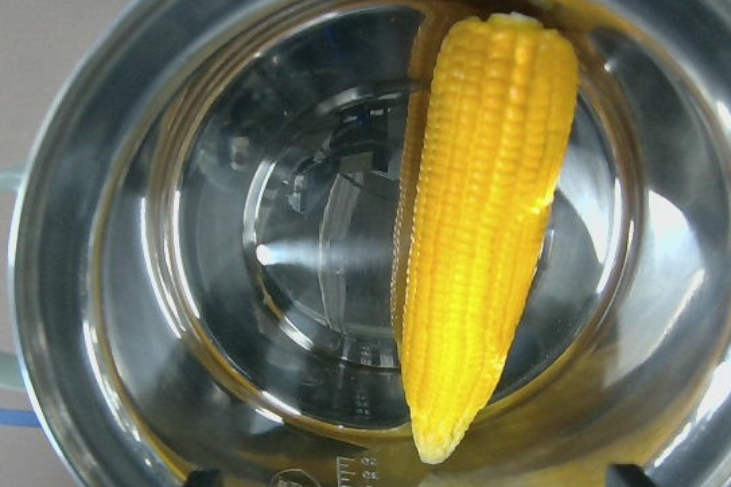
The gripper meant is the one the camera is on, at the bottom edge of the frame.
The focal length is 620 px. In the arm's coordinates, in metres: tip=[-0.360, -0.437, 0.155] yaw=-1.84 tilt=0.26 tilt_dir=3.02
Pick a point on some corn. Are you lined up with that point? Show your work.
Corn: pixel (505, 81)
Going straight down, the gripper lands at: (375, 282)
Offset right in the image ≈ 0.036 m
Offset up in the image ≈ 0.093 m
Image right, in the arm's axes = (cos(yaw), sin(yaw)) = (cos(-1.84), sin(-1.84)) = (-0.266, -0.964)
Image up, in the arm's axes = (-sin(yaw), cos(yaw)) = (0.964, -0.266)
Move = offset right × image right + offset up × image up = 0.036 × (-0.266, -0.964) + 0.093 × (0.964, -0.266) = (0.080, -0.059) m
Goal = tip + move = (-0.360, -0.437) + (0.080, -0.059) = (-0.280, -0.496) m
Length of the move = √(0.080² + (-0.059)²) = 0.099 m
Lined up (within 0.02 m)? 0.099 ≥ 0.02, so no
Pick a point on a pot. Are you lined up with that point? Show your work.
Pot: pixel (251, 377)
Going straight down, the gripper lands at: (375, 282)
Offset right in the image ≈ -0.054 m
Offset up in the image ≈ -0.027 m
Image right, in the arm's axes = (cos(yaw), sin(yaw)) = (cos(-1.84), sin(-1.84)) = (-0.266, -0.964)
Image up, in the arm's axes = (-sin(yaw), cos(yaw)) = (0.964, -0.266)
Move = offset right × image right + offset up × image up = -0.054 × (-0.266, -0.964) + (-0.027) × (0.964, -0.266) = (-0.012, 0.059) m
Goal = tip + move = (-0.360, -0.437) + (-0.012, 0.059) = (-0.372, -0.378) m
Length of the move = √((-0.012)² + 0.059²) = 0.060 m
Lined up (within 0.02 m)? 0.060 ≥ 0.02, so no
